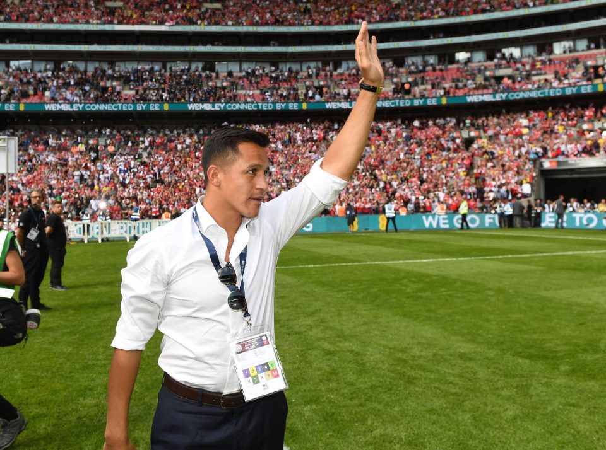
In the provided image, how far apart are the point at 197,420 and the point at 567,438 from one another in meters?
3.43

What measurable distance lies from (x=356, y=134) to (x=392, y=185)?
123ft

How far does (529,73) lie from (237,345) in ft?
167

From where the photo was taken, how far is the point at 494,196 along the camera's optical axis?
36.2 metres

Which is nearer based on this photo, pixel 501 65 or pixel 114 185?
pixel 114 185

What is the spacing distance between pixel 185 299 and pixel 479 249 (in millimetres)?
18314

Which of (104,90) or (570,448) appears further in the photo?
(104,90)

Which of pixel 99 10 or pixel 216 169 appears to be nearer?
pixel 216 169

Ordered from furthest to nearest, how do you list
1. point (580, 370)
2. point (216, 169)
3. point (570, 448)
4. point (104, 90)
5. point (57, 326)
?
point (104, 90), point (57, 326), point (580, 370), point (570, 448), point (216, 169)

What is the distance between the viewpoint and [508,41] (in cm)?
4978

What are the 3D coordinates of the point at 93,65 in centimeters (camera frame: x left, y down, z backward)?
(1990, -1511, -5097)

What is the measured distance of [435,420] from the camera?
185 inches

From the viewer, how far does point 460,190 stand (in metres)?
38.2

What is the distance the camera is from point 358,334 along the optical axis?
7680 mm

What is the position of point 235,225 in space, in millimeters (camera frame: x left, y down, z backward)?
(303, 1, -2398)

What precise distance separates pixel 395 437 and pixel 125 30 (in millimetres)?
52270

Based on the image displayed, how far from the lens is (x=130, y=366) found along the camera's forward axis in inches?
84.2

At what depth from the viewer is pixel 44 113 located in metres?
45.3

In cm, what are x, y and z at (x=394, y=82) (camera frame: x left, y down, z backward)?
(-856, -1326, -5009)

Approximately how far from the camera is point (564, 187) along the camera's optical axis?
47.6m

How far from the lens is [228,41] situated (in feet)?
174

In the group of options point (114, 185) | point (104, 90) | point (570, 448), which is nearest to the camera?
point (570, 448)

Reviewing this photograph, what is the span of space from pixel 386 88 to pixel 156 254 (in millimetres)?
50446
